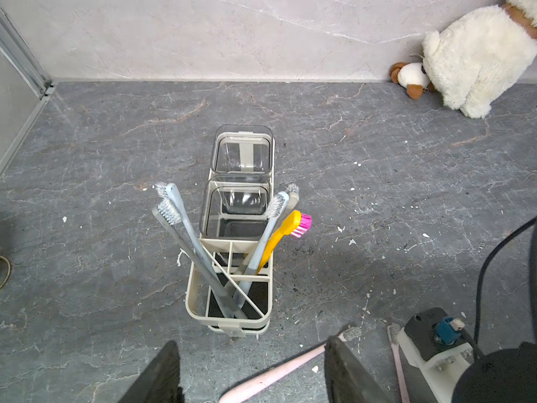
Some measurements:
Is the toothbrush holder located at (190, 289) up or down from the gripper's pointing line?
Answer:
down
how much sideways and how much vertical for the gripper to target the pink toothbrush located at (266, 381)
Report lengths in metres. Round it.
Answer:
right by 0.02, then down by 0.20
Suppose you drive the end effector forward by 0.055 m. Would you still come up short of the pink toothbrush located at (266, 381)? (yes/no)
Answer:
yes
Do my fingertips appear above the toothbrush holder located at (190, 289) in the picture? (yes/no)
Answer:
no
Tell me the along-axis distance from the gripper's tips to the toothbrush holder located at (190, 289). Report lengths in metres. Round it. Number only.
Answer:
0.12
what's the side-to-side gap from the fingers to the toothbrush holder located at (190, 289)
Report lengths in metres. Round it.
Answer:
left by 0.06
